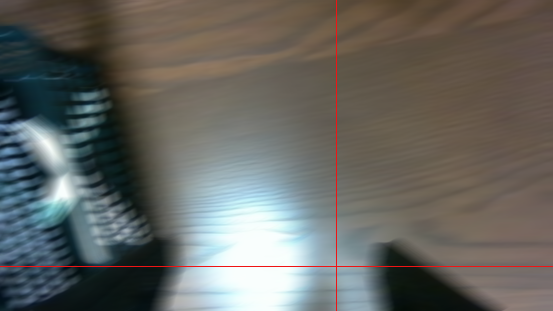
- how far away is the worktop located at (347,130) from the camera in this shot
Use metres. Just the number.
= 0.290
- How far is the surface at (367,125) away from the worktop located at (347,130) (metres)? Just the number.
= 0.020
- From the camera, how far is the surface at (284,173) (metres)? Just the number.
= 0.305
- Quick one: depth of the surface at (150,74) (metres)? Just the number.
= 0.296
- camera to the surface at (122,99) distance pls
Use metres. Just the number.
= 0.304
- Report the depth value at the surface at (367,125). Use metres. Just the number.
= 0.287
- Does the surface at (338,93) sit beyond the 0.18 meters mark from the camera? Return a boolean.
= True
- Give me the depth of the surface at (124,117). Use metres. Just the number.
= 0.308
